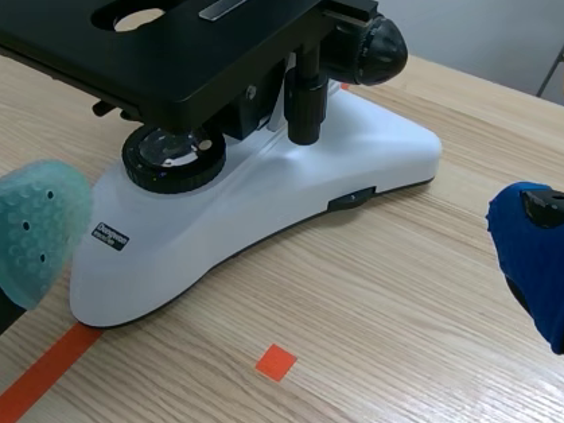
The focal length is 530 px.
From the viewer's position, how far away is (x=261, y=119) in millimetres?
372

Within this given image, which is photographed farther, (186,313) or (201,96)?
(186,313)

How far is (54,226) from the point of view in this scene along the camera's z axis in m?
0.11

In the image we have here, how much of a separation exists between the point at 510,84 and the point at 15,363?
1.47 m

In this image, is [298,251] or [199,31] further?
[298,251]

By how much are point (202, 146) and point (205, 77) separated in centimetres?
12.3

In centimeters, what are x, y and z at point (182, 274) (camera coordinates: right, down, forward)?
(-6.2, 3.9, 33.9)

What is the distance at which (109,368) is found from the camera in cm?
33.5

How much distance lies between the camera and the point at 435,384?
0.33m

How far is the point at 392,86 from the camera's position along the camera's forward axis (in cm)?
54.6

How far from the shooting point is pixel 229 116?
1.154ft

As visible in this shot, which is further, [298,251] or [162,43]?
[298,251]

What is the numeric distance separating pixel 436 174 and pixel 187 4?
27.5 centimetres

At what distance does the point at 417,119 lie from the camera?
1.672ft

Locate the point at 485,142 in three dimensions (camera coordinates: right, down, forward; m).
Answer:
(0.195, -0.066, 0.488)

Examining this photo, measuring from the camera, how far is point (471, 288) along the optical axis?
375 mm

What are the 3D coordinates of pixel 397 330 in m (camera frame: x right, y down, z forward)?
(0.078, 0.080, 0.353)

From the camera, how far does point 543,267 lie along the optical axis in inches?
3.84

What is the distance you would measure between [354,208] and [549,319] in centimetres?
33.0

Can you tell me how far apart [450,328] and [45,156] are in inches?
14.02

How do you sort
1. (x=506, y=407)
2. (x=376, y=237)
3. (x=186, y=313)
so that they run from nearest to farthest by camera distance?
(x=506, y=407)
(x=186, y=313)
(x=376, y=237)

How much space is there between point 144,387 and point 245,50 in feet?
0.69

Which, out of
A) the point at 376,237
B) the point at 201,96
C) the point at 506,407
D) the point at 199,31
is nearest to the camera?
the point at 201,96
